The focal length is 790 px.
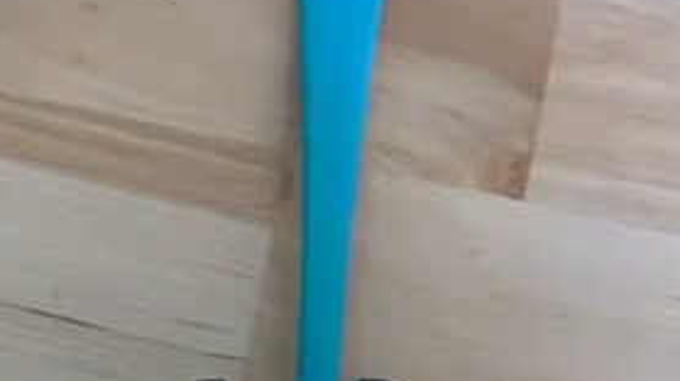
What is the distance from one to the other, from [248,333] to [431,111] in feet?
0.13

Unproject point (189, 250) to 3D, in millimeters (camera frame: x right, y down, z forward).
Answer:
(-20, 8, 103)

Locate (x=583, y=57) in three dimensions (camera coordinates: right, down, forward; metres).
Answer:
(0.033, -0.018, 0.118)

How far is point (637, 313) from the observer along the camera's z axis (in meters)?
0.12

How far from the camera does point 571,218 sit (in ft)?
0.38

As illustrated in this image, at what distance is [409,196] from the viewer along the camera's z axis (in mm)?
111

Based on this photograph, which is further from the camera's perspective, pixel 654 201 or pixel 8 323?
pixel 654 201

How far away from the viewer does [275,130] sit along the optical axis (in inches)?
4.22

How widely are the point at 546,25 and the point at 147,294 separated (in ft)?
0.22

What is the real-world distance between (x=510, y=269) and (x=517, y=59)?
29 millimetres

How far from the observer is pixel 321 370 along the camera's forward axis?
104 mm

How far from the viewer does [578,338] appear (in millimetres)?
115

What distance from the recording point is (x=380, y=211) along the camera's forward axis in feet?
0.36

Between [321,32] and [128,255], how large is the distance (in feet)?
0.13

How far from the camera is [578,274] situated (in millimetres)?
115

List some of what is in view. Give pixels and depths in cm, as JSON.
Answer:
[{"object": "blue handle", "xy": [343, 74], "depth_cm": 10.7}]
